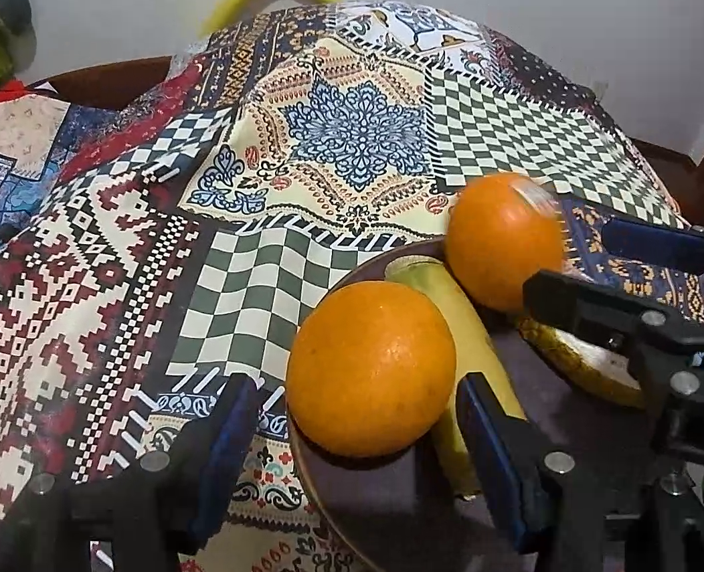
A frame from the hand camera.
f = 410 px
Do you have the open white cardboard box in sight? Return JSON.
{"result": false}
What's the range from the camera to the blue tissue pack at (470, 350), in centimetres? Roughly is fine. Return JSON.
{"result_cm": null}
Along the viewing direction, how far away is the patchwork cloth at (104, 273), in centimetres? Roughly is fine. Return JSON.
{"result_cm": 17}
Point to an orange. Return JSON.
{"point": [370, 368]}
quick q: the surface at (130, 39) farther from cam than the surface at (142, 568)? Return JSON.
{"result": true}
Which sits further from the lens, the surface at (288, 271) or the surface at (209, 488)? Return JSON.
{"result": "surface at (288, 271)"}
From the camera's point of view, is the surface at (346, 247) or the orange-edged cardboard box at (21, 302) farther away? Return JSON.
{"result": null}
